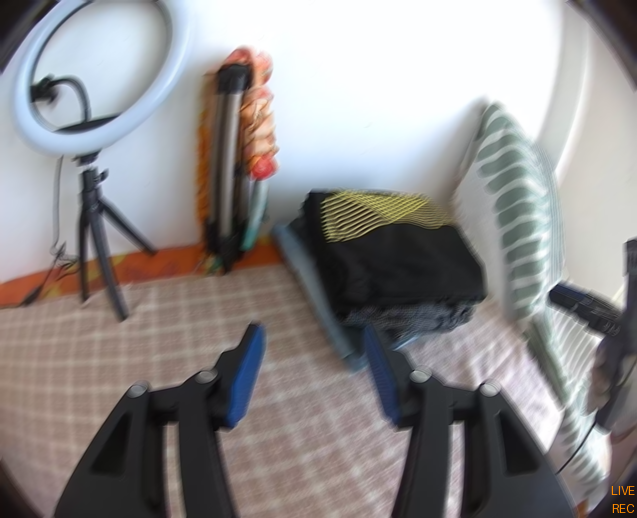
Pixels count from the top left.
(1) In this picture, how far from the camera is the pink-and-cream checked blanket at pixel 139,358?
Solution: about 23.0 centimetres
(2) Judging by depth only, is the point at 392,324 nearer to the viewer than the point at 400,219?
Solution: yes
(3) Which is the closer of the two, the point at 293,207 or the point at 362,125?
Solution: the point at 362,125
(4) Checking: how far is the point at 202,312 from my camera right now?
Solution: about 30.6 centimetres
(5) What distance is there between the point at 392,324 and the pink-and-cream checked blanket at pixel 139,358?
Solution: about 31.1 centimetres
